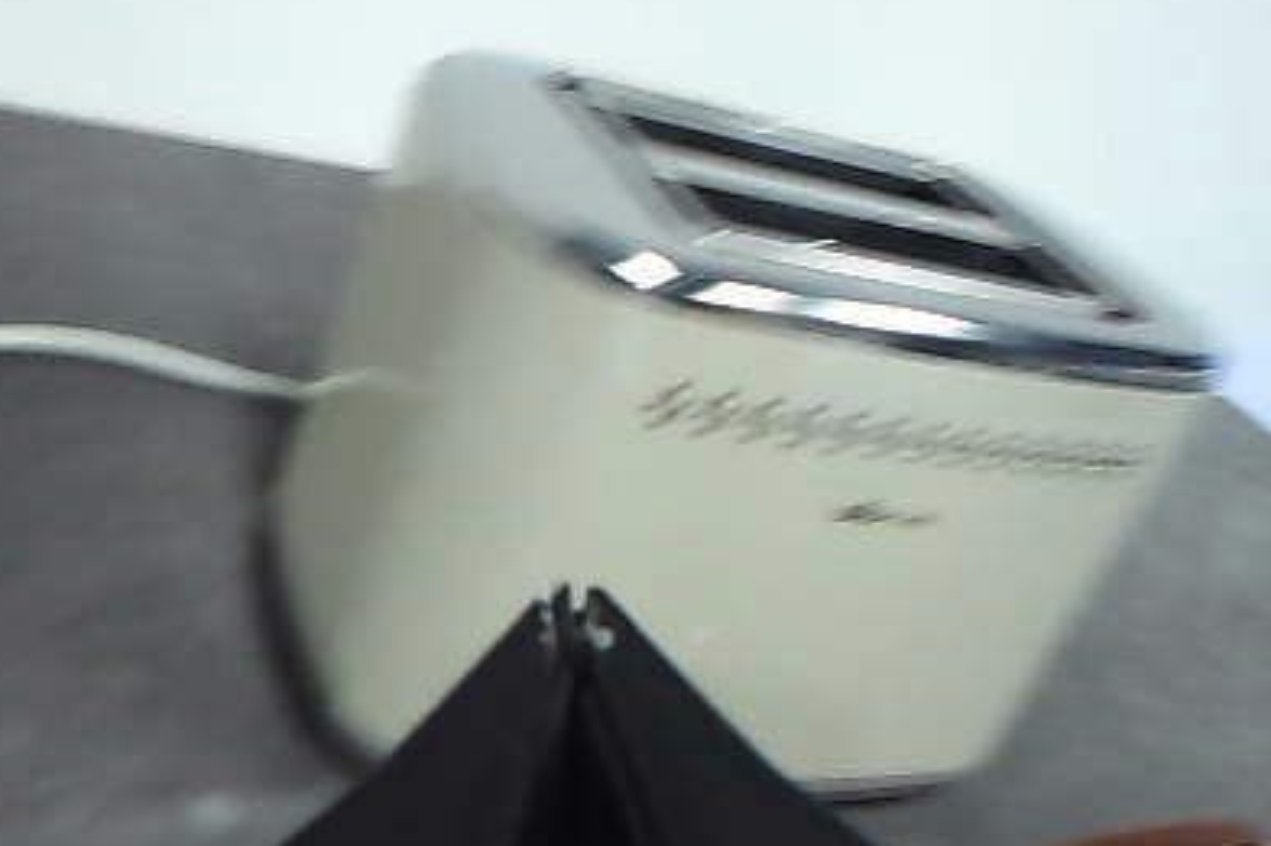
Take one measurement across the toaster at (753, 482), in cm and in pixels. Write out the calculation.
Real size ≈ 23.6 cm
Edges: (337, 378), (1101, 569)
Size in the image = √((1101 - 337)² + (569 - 378)²) = 788 px
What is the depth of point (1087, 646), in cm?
63.8
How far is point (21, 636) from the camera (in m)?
0.421
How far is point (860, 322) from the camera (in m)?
0.362
